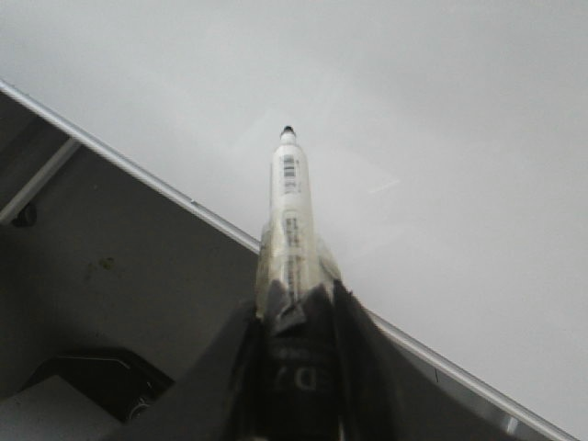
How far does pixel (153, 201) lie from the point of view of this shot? 123.2 cm.
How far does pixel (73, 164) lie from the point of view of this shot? 125.8 cm.
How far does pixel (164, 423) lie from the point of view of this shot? 6.5 cm.
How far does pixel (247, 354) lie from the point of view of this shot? 8.6 cm.
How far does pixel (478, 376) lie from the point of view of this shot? 42.1 cm.
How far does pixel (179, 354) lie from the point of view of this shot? 109.1 cm.
